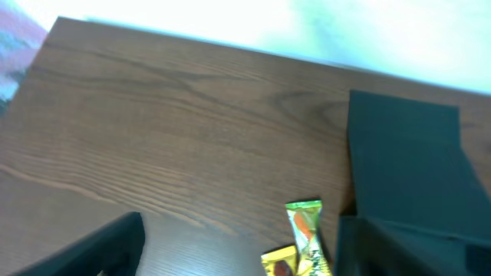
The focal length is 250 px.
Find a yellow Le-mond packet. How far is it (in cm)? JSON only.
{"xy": [278, 260], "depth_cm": 38.6}
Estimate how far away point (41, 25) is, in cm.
66.1
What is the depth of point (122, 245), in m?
0.080
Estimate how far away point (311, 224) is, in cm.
38.6
